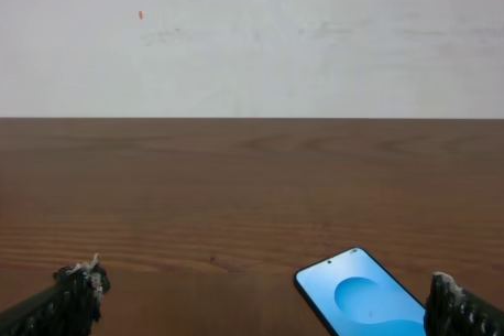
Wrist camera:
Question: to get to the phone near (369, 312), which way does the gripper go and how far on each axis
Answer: Right: 8.0 cm, down: 14.4 cm, forward: 12.9 cm.

